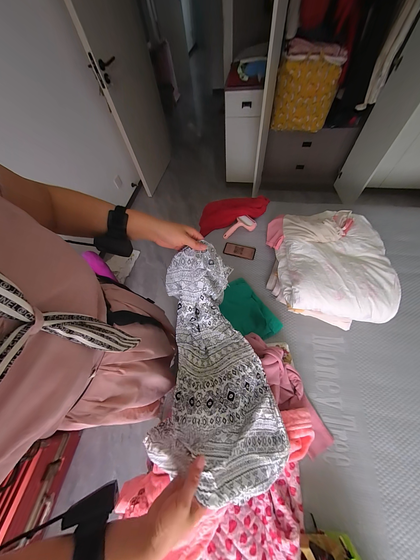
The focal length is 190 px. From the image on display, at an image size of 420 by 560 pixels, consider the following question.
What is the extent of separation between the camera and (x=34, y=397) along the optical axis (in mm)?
182

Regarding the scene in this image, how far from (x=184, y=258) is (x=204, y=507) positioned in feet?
1.45

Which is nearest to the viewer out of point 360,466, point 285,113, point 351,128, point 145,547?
point 145,547

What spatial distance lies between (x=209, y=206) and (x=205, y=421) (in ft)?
3.09

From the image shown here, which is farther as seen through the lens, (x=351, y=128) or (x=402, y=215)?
(x=351, y=128)

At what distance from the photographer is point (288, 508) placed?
1.630 feet

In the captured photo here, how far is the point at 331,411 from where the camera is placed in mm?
621

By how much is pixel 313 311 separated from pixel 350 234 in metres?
0.36

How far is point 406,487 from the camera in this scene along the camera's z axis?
516 mm

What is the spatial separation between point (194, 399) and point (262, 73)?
1508mm

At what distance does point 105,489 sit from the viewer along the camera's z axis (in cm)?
29.1

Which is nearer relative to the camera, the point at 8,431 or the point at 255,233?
the point at 8,431

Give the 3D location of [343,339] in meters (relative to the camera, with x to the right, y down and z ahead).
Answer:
(0.523, 0.236, 0.729)

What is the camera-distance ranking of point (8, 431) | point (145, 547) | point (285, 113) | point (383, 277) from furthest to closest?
point (285, 113)
point (383, 277)
point (145, 547)
point (8, 431)

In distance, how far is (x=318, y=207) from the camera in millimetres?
1054

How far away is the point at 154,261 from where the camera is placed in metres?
1.64

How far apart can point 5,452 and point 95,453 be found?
1.29 meters

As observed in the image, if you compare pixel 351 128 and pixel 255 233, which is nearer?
pixel 255 233

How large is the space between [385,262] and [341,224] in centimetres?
21.5

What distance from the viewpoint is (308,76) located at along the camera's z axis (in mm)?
1115

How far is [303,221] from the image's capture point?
0.77 meters

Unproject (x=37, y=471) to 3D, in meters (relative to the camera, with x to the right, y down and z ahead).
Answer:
(-0.773, 0.863, 0.836)

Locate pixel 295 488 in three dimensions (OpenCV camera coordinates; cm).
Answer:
(24.2, 59.0, 51.4)
